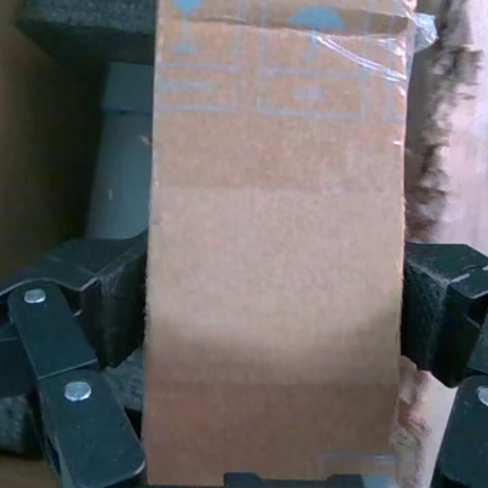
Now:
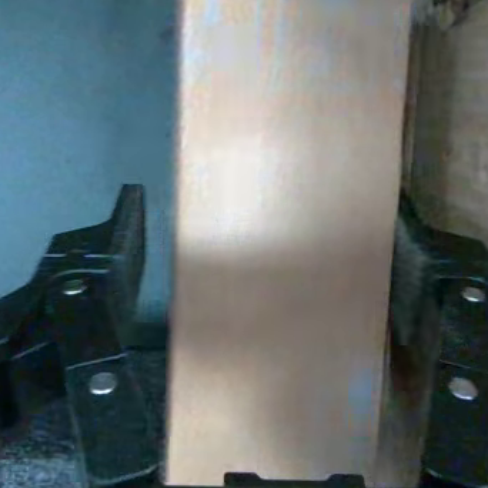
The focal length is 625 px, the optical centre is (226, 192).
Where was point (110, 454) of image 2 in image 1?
on the gripper
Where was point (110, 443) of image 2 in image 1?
on the gripper
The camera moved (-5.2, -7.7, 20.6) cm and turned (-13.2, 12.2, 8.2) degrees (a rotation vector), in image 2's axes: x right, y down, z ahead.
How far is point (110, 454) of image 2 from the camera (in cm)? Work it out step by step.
In image 1: it moves with the camera, so can't triangulate
Depth ≈ 7.7 cm
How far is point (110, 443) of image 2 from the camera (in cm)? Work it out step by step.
In image 1: it moves with the camera, so can't triangulate
Depth ≈ 7.9 cm
